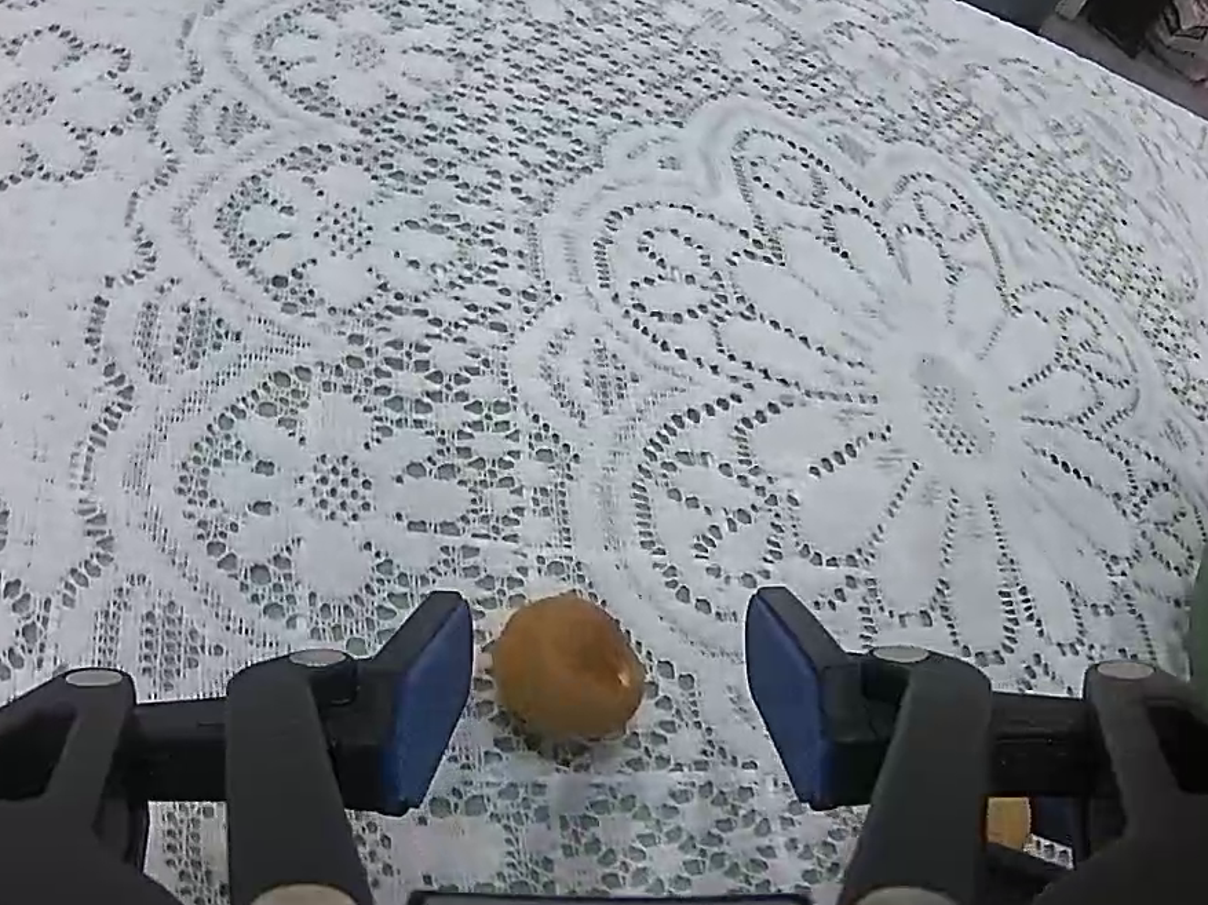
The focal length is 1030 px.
The real-world width of the tan-brown fruit is close to 1 inch.
From where the picture was taken, the tan-brown fruit is about 7 inches away.
